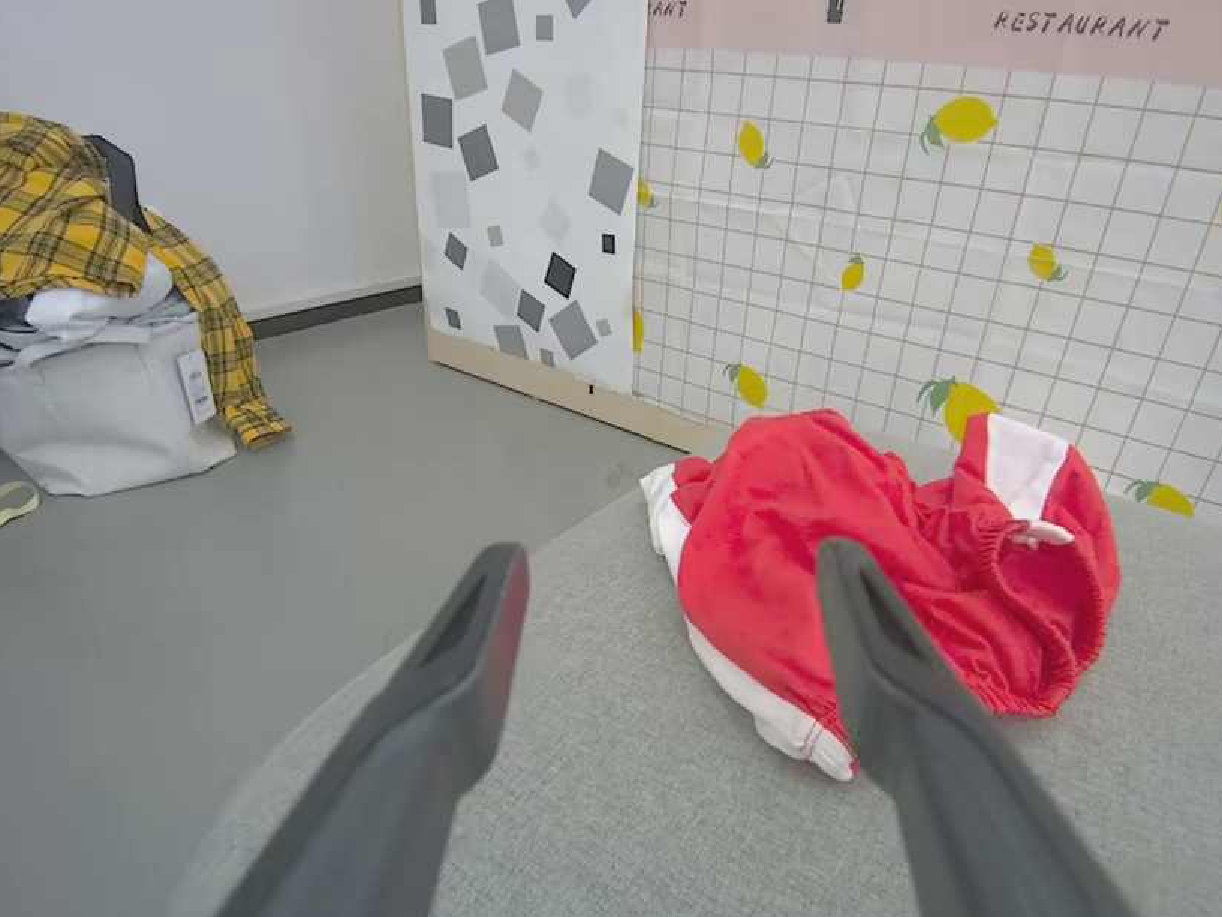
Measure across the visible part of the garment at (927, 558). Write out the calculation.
True size ≈ 20.8 cm
Edge pixels: (689, 634), (1102, 503)
Size in pixels = √((1102 - 689)² + (634 - 503)²) = 433 px
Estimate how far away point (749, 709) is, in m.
0.29
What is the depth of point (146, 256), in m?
1.03
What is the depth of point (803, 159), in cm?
98.4
